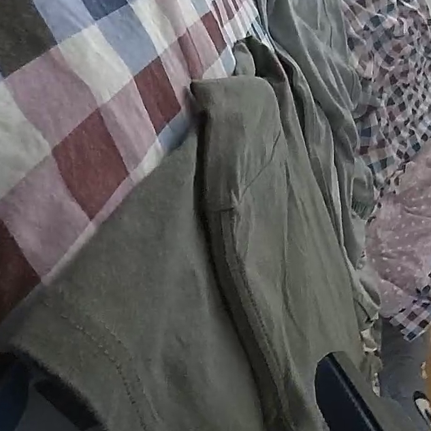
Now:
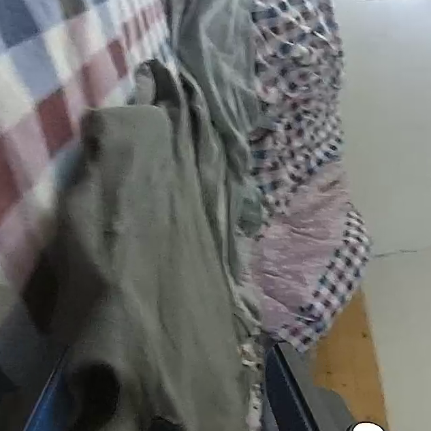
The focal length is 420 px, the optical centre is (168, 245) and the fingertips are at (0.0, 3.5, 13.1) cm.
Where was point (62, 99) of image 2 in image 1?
[162, 70]
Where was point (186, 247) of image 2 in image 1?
[306, 227]
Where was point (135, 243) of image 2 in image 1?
[255, 222]
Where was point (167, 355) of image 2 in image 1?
[294, 342]
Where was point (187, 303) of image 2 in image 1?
[311, 287]
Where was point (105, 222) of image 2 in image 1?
[223, 199]
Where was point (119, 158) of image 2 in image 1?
[231, 131]
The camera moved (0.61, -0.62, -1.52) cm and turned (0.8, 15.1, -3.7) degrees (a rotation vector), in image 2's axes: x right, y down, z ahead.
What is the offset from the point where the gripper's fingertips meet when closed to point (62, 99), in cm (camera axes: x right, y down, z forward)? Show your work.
Same point in image 1: (162, 70)
Lens distortion: large, but it mostly cancels out here
With the camera's turn undone = (162, 70) rotated by (-0.8, -15.1, 3.7) degrees = (60, 67)
Parallax in y = 67 - 99 = -32 px
Pixels from centre = 67 - 245 = -178 px
Depth = (focal length * move down - pixels from centre * move ahead) / parallax = (420 * (-0.62) - (-178) * (-1.52)) / (-32) = (-260.4 - 270.56) / (-32) = -530.96 / (-32) = 16.6 cm
Right of the camera ~ -4.5 cm
Down from the camera ~ -6.2 cm
Offset = (right, down, depth) - fingertips = (-4.5, -6.2, 16.6) - (0.0, 3.5, 13.1) = (-4.5, -9.7, 3.5) cm
Would the fingertips close on that exact spot? no
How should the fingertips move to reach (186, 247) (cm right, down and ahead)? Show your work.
Same point in image 1: (306, 227)
Lens distortion: small
With the camera's turn undone = (306, 227) rotated by (-0.8, -15.1, 3.7) degrees = (191, 239)
Parallax in y = 239 - 247 = -8 px, too small to triangulate
Estimated depth ~ 30.4 cm
Right of the camera = (x - centre x) * depth / focal length = (186 - 168) * 30.4 / 420 = 1.3 cm
Down from the camera = (y - centre y) * depth / focal length = (247 - 245) * 30.4 / 420 = 0.1 cm
Offset = (right, down, depth) - fingertips = (1.3, 0.1, 30.4) - (0.0, 3.5, 13.1) = (1.3, -3.4, 17.3) cm
Would the fingertips close on that exact spot? no
